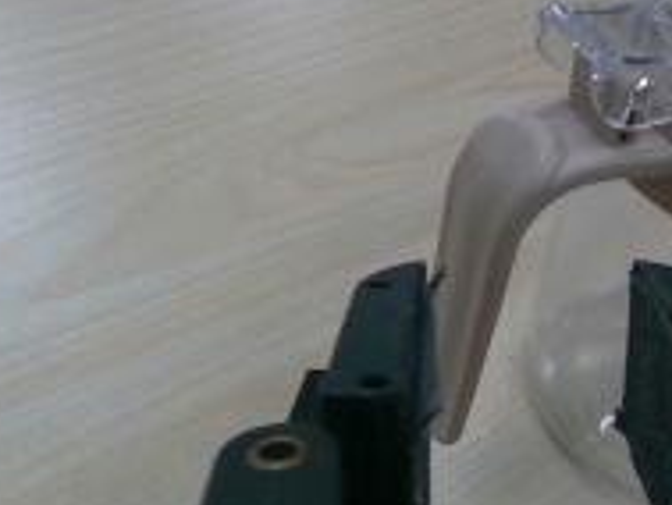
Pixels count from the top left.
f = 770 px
Operator: I want to know how far the spot at pixel [638, 55] is from the camera.
Robot: ~10.0 cm
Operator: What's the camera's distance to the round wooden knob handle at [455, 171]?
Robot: Not found
Operator: Tell me which of the spot at pixel [232, 403] and the beige handle at [488, 254] is more distant from the lens.
Robot: The spot at pixel [232, 403]
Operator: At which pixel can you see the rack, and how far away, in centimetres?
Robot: Not in frame
